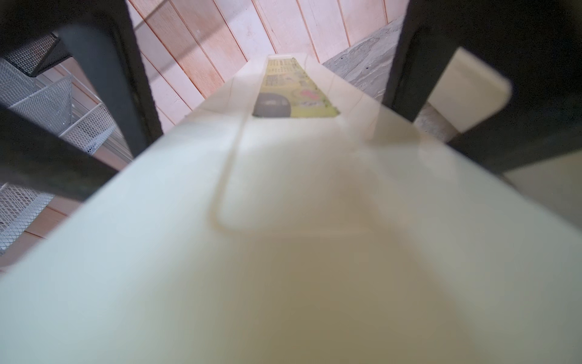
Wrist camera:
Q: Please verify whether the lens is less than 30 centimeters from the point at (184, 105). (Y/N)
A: N
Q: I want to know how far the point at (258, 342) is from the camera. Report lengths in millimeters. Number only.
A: 25
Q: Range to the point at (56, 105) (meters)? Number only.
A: 0.426
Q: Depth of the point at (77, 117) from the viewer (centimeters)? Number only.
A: 48.6
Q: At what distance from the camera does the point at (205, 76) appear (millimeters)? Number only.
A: 463
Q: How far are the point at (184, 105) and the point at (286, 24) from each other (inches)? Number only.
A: 11.6
